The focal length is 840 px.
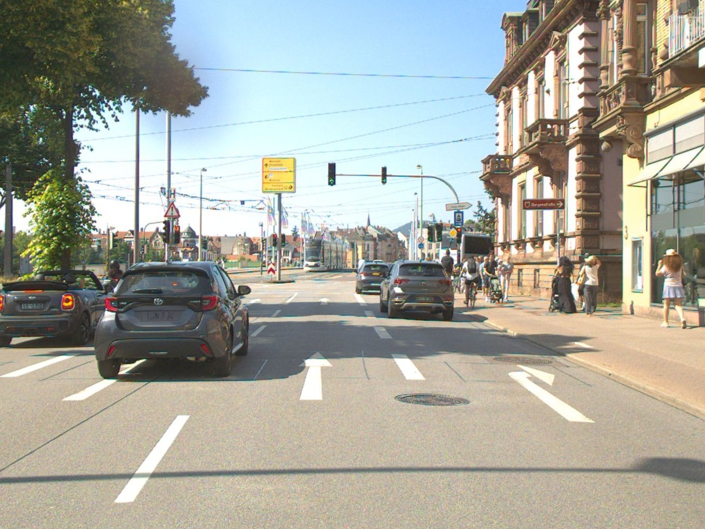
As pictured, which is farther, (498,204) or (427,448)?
(498,204)

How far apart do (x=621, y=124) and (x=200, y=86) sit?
1243 cm

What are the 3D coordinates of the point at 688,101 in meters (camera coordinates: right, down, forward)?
(8.08, -3.75, 20.31)

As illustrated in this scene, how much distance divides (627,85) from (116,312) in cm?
1738

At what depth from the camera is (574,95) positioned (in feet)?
99.2

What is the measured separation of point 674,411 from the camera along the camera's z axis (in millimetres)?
9052

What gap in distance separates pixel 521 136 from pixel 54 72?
25.0 m

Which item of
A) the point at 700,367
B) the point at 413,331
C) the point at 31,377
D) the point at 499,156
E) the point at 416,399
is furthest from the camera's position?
the point at 499,156

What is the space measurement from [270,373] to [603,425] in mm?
4554

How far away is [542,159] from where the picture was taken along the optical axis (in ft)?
107

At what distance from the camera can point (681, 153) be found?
2004 cm

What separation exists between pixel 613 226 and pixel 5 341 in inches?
813

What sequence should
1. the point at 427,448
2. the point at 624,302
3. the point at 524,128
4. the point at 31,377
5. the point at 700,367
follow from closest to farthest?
the point at 427,448
the point at 31,377
the point at 700,367
the point at 624,302
the point at 524,128

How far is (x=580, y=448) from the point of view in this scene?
7005 millimetres

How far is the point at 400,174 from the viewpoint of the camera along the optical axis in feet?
145

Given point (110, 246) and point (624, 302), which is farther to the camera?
point (110, 246)

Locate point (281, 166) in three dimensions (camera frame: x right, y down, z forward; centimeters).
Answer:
(-488, -641, 5690)

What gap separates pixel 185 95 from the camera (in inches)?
1046

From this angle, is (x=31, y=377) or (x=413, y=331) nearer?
(x=31, y=377)

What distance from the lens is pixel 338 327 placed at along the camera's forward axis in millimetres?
19282

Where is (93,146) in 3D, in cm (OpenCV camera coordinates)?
(-819, -354, 2620)

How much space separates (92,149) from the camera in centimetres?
2616

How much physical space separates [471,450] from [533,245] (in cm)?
2982
